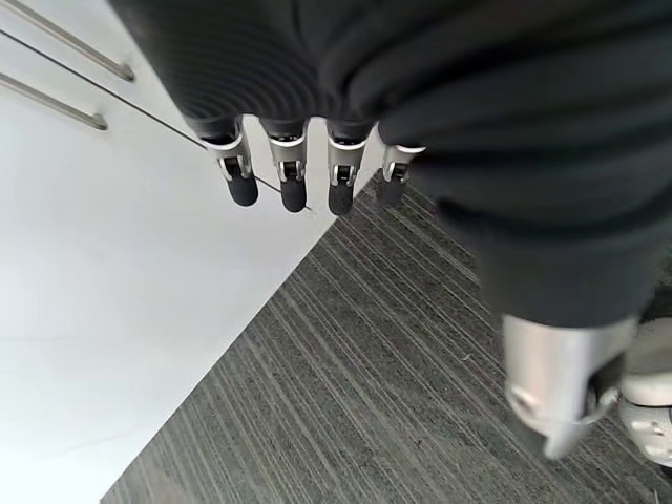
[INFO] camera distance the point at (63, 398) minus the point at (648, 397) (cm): 38
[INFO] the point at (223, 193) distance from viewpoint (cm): 51
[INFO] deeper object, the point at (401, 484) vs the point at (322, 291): point at (322, 291)
